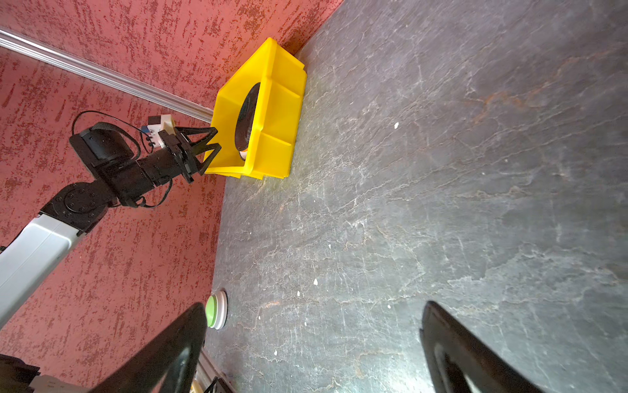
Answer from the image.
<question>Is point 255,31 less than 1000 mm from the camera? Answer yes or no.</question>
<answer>yes</answer>
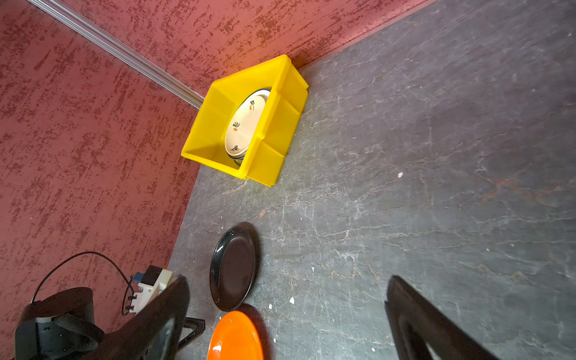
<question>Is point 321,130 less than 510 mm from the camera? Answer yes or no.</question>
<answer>yes</answer>
